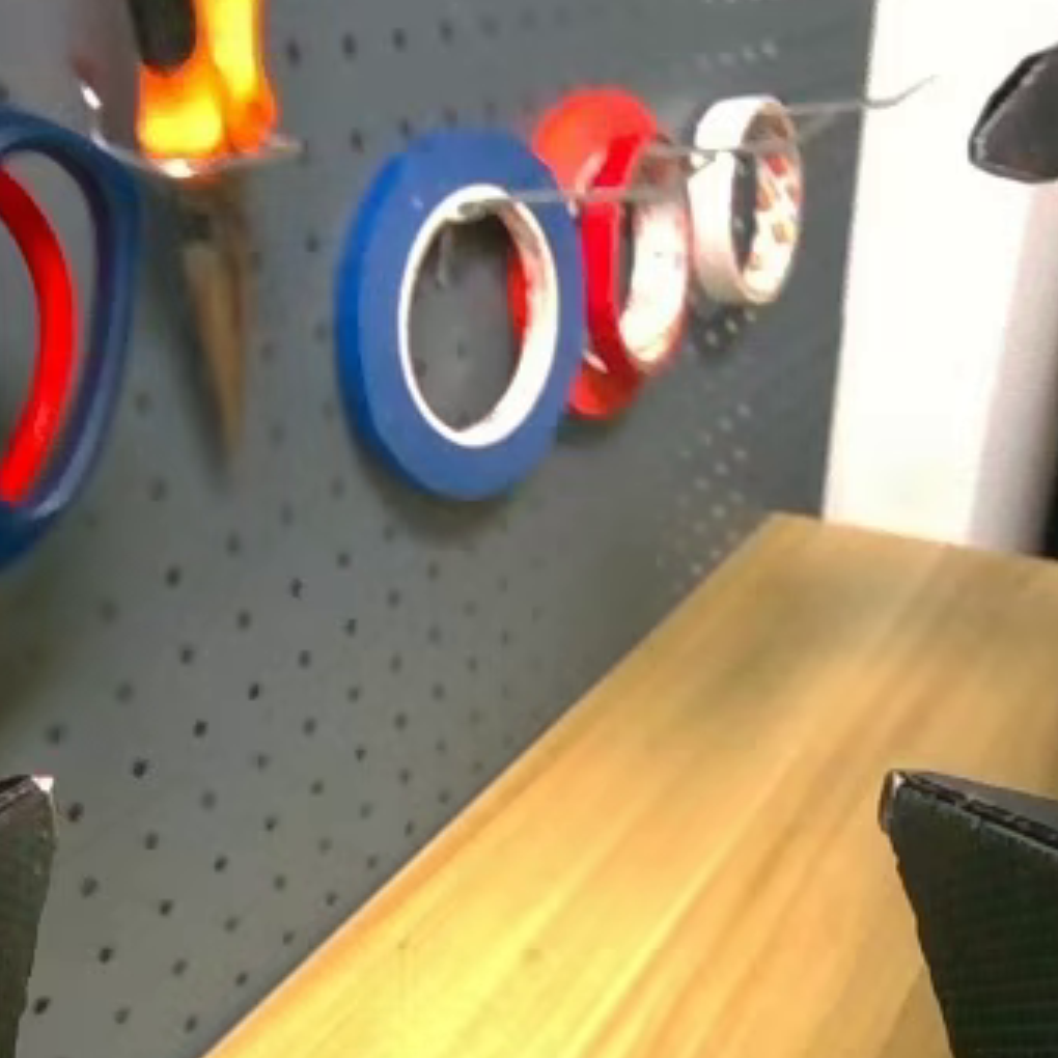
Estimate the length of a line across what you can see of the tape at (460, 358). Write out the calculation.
Real span: about 11.1 cm
Edges: (460, 132), (460, 499)
Span in the image = 499 - 132 = 367 px
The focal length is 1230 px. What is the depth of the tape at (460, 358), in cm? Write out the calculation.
Distance from the camera = focal length * real span / span in the image = 1230 * 11.1 / 367 = 37.2 cm
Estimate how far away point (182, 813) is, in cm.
35.7
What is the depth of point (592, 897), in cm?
42.5
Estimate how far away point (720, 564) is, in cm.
63.7
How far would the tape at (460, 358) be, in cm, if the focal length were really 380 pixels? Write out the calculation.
Distance from the camera = focal length * real span / span in the image = 380 * 11.1 / 367 = 11.5 cm
